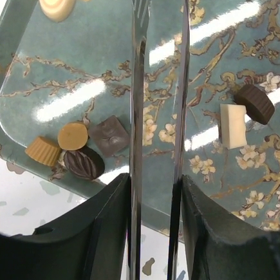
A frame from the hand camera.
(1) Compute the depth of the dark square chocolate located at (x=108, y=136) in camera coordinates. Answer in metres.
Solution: 0.201 m
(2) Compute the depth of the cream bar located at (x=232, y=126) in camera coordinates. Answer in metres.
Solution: 0.200 m
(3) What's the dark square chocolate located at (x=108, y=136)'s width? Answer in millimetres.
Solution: 26 mm
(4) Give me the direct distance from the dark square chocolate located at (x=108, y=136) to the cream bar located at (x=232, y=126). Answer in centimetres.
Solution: 10.0 cm
